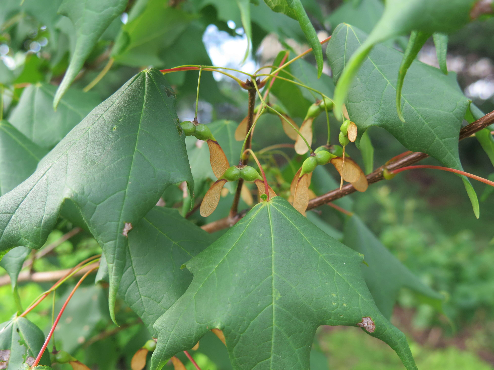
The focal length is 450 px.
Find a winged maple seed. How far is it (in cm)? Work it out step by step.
Position in the image: (306, 134)
Opposite edges: (299, 154), (310, 117)
Apparent span = sqrt((310 - 299)**2 + (154 - 117)**2) = 39 px
Real span ~ 2.0 cm
Distance = focal length * real span / apparent span = 450 * 2.0 / 39 = 23.1 cm
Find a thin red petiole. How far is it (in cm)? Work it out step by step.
Position in the image: (56, 284)
Opposite edges: (20, 316), (100, 254)
Apparent span = sqrt((100 - 20)**2 + (316 - 254)**2) = 101 px
Real span ~ 4.9 cm
Distance = focal length * real span / apparent span = 450 * 4.9 / 101 = 21.8 cm
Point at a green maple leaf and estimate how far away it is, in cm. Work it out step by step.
Position in the image: (418, 100)
Opposite edges: (331, 38), (478, 201)
Apparent span = sqrt((478 - 331)**2 + (201 - 38)**2) = 219 px
Real span ~ 9.7 cm
Distance = focal length * real span / apparent span = 450 * 9.7 / 219 = 19.9 cm
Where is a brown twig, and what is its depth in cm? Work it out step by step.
Position in the image: (248, 146)
Opposite edges: (233, 224), (251, 83)
Apparent span = sqrt((251 - 233)**2 + (224 - 83)**2) = 142 px
Real span ~ 7.1 cm
Distance = focal length * real span / apparent span = 450 * 7.1 / 142 = 22.5 cm
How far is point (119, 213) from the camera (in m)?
0.168
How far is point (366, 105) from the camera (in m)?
0.197
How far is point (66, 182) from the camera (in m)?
0.176
